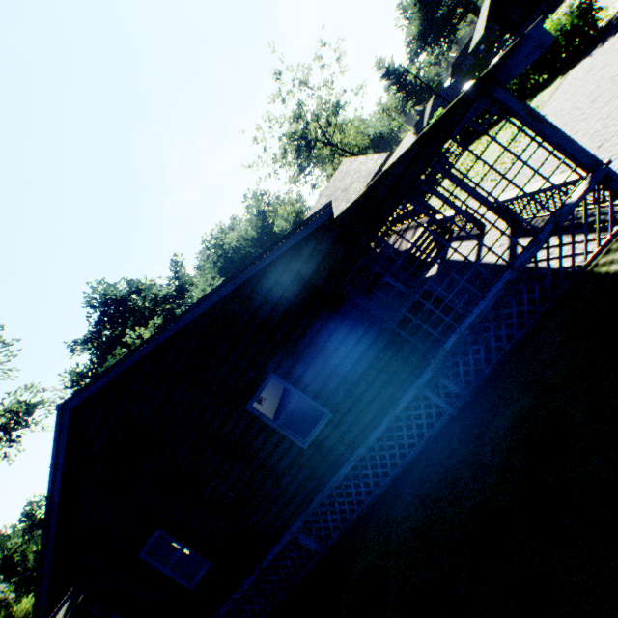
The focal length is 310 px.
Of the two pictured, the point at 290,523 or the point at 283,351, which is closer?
the point at 283,351

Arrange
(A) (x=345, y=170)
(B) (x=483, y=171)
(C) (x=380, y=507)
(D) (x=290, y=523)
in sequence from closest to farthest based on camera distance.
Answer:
(C) (x=380, y=507) < (D) (x=290, y=523) < (B) (x=483, y=171) < (A) (x=345, y=170)

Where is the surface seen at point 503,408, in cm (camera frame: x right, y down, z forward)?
(336, 173, 534)

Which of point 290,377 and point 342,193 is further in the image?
point 342,193

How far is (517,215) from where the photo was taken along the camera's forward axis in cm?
557

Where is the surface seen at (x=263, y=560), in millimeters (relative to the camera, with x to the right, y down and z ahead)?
(-1091, 5985, 7352)

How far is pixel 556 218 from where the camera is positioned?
545 cm

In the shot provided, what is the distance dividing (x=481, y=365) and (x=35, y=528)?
72.0 metres

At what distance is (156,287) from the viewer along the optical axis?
1831 inches

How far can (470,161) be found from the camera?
2027 centimetres

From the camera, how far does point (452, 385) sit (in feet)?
20.4

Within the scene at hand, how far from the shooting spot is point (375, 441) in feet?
21.9

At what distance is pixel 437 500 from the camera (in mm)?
5355

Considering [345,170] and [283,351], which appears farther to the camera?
[345,170]

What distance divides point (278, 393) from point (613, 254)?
791 inches

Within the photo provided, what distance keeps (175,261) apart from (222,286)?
5349 centimetres

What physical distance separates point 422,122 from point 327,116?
143 ft

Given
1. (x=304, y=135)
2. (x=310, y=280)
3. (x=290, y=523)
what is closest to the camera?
(x=310, y=280)

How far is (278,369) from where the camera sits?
6.45 metres

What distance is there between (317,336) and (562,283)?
15.4 feet

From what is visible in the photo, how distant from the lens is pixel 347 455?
6691 mm

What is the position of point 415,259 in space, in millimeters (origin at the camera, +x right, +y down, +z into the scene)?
(5908, -2754, 17109)

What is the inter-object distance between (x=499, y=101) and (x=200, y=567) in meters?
14.5
